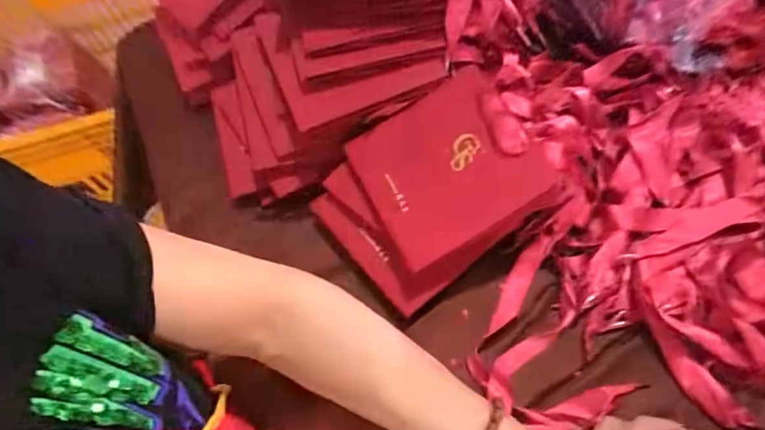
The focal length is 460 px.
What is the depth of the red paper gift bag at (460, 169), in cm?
39.0
